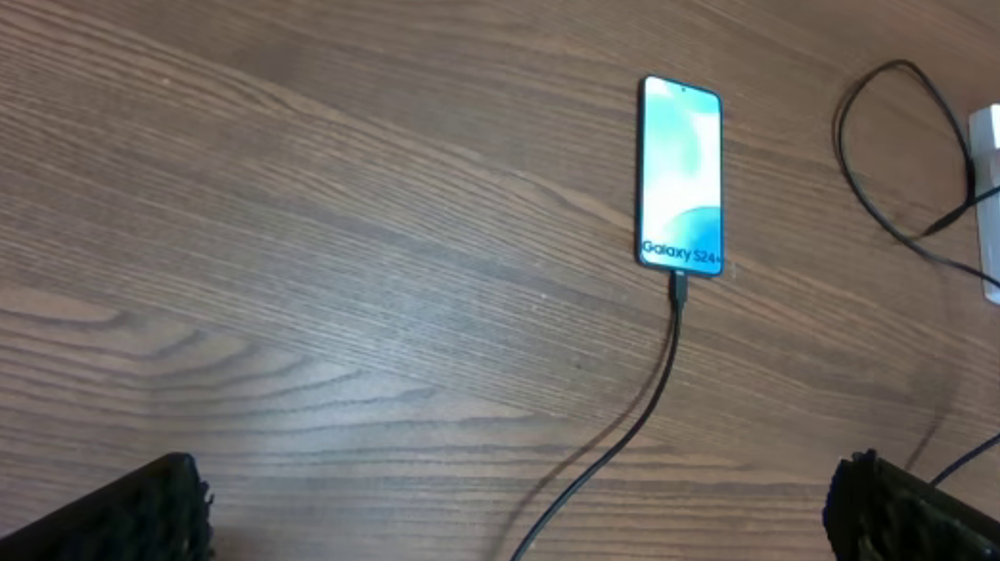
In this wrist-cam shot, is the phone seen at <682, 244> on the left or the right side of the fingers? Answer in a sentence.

Relative to the gripper, the phone seen at <682, 244> is on the right.

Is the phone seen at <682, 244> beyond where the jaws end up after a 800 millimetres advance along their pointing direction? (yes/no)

No

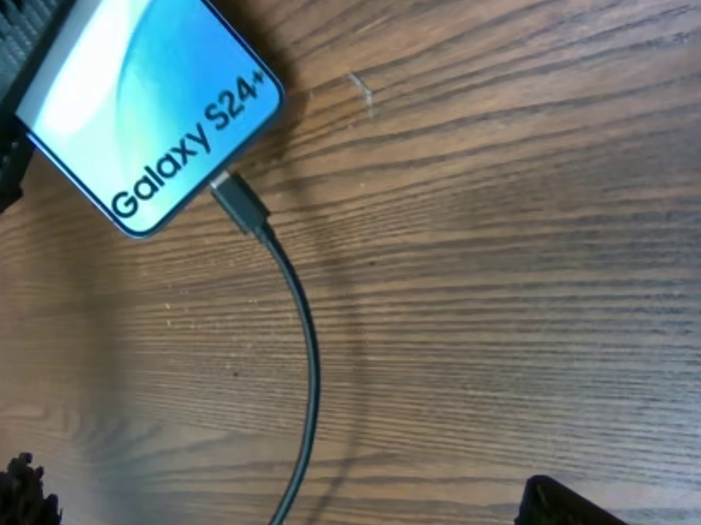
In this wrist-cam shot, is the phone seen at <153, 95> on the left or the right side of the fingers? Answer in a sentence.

Relative to the gripper, the phone seen at <153, 95> is on the left.

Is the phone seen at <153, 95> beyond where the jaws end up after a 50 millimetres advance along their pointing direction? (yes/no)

Yes

